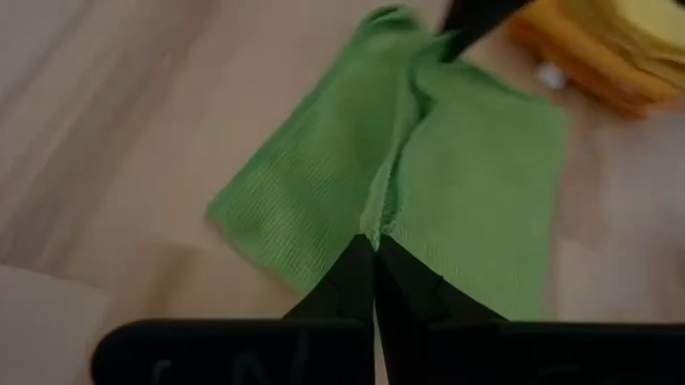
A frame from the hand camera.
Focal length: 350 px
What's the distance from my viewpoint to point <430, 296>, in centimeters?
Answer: About 6.7 centimeters
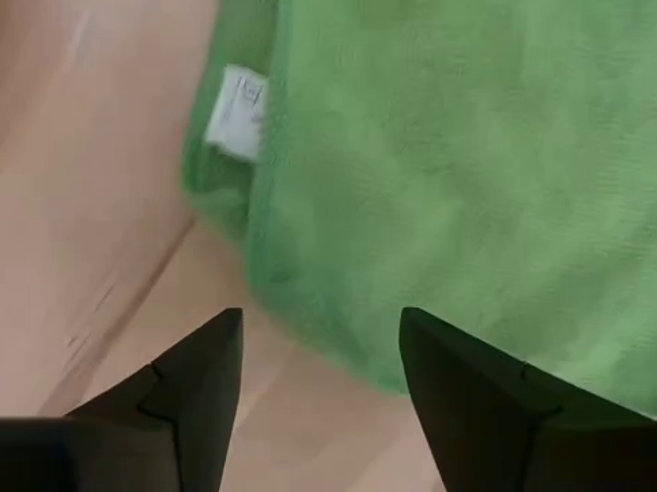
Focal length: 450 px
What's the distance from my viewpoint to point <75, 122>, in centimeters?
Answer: About 10.9 centimeters
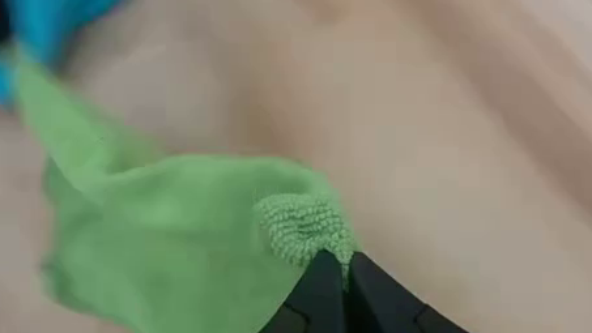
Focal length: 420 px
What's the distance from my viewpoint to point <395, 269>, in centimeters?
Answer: About 23.8 centimeters
